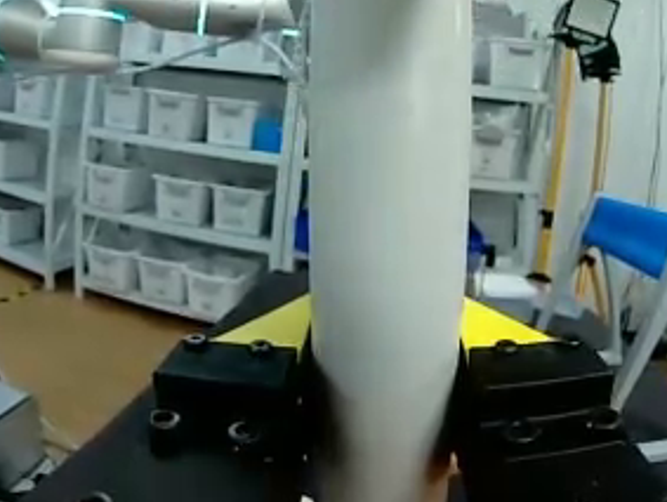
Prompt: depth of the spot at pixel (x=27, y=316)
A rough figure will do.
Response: approx. 221 centimeters

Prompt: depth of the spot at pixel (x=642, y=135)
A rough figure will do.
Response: approx. 245 centimeters

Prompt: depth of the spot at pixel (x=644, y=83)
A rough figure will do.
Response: approx. 239 centimeters

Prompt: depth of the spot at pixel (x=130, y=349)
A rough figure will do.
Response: approx. 217 centimeters

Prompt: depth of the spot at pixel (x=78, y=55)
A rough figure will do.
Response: approx. 69 centimeters

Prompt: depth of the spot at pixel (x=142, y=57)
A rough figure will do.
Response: approx. 232 centimeters

